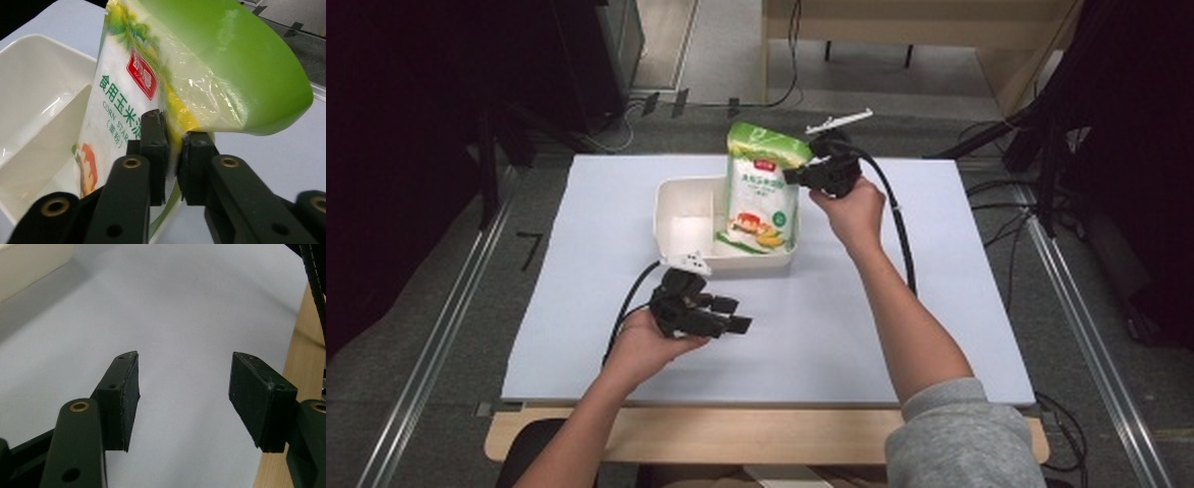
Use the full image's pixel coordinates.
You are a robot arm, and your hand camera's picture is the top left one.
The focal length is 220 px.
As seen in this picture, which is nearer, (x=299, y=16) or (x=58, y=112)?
(x=58, y=112)

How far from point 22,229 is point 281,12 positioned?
1660 mm

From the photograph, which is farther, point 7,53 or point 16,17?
point 16,17

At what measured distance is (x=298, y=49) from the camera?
1187 mm

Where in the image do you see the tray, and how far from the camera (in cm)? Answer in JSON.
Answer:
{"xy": [15, 102], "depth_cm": 25.2}

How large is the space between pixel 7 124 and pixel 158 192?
0.837 feet

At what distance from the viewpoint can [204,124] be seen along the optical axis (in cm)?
9.0

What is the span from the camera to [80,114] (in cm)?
22.8

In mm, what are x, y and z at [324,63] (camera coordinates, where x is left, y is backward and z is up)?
(-793, -1114, 289)

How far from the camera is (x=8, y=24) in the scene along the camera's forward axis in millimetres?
897

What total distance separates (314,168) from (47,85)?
0.310 m

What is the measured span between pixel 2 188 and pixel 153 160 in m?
0.187

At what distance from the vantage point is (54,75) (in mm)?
269

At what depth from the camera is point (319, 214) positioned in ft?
0.176

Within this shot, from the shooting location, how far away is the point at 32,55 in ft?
0.789

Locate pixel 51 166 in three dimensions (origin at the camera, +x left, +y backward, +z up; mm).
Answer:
(119, -231, -47)

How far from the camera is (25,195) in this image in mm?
218

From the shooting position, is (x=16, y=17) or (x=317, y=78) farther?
(x=317, y=78)
